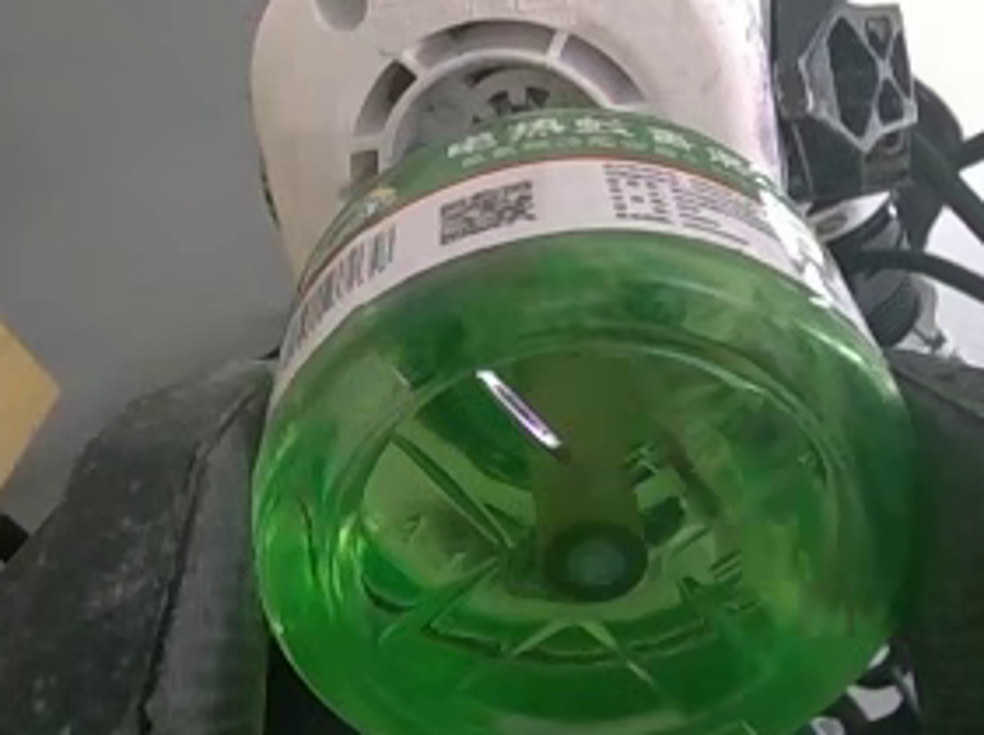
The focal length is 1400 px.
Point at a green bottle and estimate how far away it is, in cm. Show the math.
Location: (583, 491)
Edges: (260, 455), (908, 455)
Span in the image = 908 − 260 = 648 px
True span ≈ 4.0 cm
Distance = focal length × true span / span in the image = 1400 × 4.0 / 648 = 8.6 cm
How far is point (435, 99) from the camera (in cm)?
13.7
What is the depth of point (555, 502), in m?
0.091
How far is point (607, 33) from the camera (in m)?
0.131
